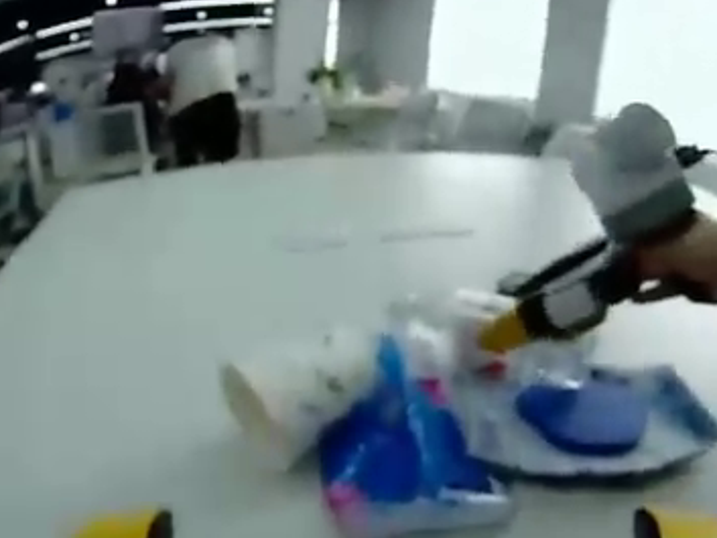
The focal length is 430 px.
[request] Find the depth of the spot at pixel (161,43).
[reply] 274.1 cm
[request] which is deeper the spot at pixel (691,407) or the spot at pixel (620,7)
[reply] the spot at pixel (620,7)
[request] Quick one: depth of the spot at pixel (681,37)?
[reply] 172.9 cm
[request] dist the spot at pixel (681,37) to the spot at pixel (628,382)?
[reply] 262.8 cm
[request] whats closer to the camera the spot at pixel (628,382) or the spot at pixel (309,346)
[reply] the spot at pixel (309,346)
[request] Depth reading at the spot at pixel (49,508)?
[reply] 19.3 cm
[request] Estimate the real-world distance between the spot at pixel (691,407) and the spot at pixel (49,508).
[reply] 47.6 cm
